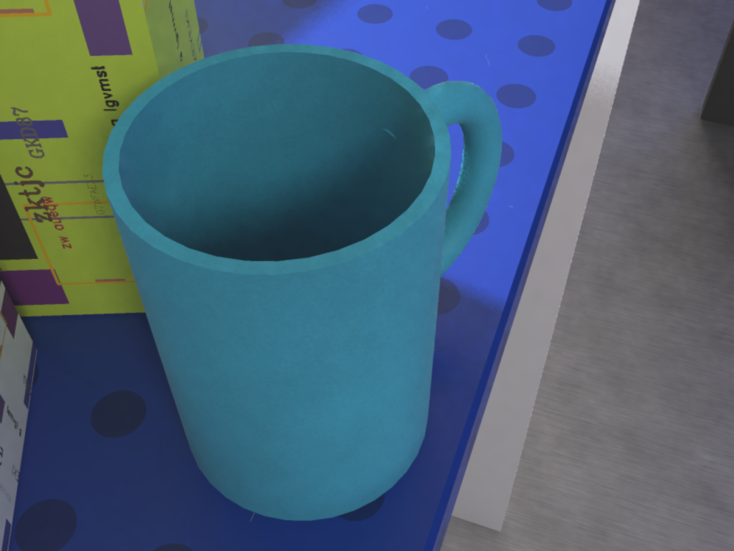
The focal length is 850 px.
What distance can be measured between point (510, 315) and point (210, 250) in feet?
0.32

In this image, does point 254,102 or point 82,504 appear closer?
point 254,102

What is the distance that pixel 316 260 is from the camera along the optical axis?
14.5 cm

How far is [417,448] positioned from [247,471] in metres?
0.05

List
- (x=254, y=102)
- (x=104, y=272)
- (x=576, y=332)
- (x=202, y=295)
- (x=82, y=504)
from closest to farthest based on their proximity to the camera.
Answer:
1. (x=202, y=295)
2. (x=254, y=102)
3. (x=82, y=504)
4. (x=104, y=272)
5. (x=576, y=332)

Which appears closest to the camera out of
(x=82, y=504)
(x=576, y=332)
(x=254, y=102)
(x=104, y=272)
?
(x=254, y=102)

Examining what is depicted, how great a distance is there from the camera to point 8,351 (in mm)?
224

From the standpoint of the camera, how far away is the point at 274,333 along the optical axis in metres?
0.15

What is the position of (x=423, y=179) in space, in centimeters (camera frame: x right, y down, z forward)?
(1.2, -2.1, 18.2)

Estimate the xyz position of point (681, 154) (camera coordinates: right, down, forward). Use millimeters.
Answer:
(541, -208, 1469)

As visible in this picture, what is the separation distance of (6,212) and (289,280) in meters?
0.12

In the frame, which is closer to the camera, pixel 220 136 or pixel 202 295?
pixel 202 295

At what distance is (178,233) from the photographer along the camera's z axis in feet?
0.66

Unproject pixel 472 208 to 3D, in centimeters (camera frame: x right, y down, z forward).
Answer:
(2.9, -1.8, 23.1)

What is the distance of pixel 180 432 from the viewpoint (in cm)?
23.1

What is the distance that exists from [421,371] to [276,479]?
0.04 m

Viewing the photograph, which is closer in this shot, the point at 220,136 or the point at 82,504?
the point at 220,136

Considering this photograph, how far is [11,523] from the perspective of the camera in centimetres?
21.3

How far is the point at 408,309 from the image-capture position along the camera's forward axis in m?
0.17

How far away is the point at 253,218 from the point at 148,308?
2.09 inches

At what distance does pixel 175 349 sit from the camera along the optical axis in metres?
0.17

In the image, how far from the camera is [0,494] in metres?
0.21

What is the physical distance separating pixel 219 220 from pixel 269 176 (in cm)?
1.7
